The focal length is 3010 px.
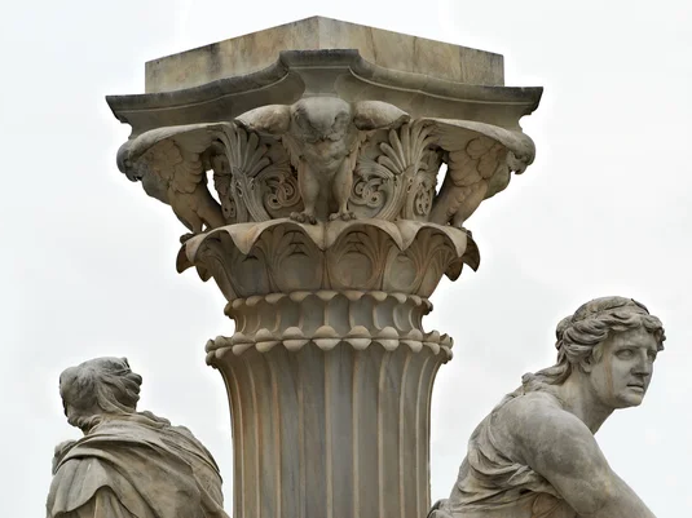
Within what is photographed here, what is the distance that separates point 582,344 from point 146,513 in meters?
3.04

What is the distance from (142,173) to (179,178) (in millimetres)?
250

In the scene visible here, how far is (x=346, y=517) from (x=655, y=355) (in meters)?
2.27

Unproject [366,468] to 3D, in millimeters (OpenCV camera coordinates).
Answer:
(132, 1335, 19173)

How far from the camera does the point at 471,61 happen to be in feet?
64.5

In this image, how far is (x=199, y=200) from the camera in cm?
1970

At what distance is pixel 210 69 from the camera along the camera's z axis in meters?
19.6

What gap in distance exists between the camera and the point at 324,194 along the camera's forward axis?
748 inches

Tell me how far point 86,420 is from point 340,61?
2951 mm

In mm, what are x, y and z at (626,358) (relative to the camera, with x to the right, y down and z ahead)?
(1705, 605, 18291)

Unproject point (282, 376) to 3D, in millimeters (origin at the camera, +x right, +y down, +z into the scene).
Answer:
(-407, 755, 19311)

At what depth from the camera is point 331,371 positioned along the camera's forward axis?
19219 millimetres

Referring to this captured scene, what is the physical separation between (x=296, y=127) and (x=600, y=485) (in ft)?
9.68

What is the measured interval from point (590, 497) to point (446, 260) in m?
2.38

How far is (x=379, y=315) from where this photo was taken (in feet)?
63.5

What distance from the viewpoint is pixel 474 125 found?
19286 mm

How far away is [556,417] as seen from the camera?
18.1m

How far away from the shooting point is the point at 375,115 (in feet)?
61.8
